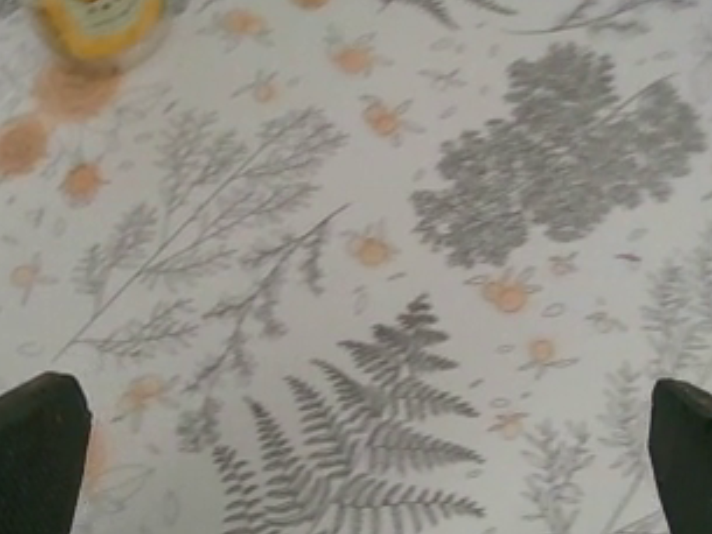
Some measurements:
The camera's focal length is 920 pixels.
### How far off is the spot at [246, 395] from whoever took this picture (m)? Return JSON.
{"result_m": 0.365}

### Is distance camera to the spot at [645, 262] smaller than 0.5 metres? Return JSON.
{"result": true}

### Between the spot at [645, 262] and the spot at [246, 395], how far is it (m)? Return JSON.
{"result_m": 0.170}

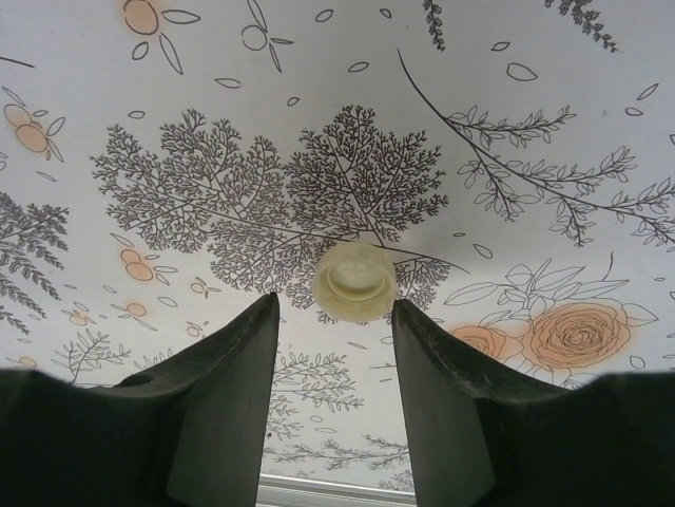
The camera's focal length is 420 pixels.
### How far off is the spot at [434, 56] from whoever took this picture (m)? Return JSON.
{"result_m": 0.111}

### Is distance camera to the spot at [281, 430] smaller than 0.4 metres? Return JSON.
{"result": true}

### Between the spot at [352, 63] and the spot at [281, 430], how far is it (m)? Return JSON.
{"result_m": 0.195}

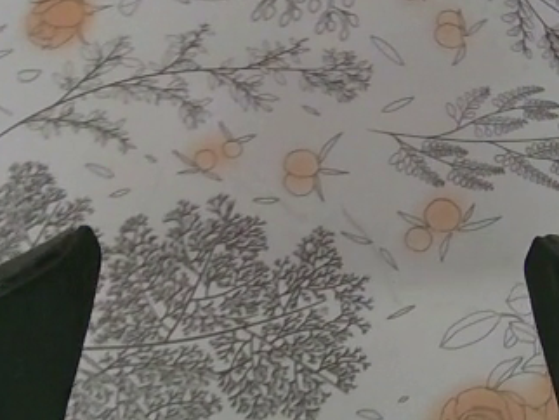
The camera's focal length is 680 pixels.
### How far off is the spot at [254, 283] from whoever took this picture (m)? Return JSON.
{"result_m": 0.214}

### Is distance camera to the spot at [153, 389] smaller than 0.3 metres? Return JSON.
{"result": true}

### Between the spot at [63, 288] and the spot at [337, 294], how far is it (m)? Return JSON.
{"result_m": 0.101}

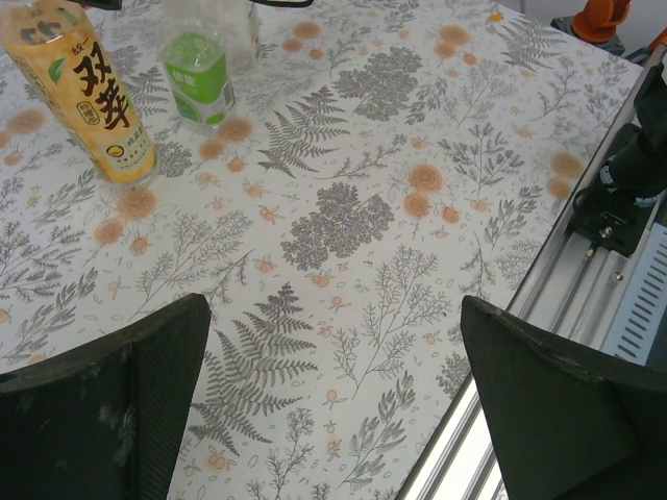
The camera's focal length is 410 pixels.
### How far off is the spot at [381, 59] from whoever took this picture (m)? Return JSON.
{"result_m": 0.574}

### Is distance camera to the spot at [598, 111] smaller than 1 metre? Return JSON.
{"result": true}

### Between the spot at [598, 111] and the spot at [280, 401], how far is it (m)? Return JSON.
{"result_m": 0.550}

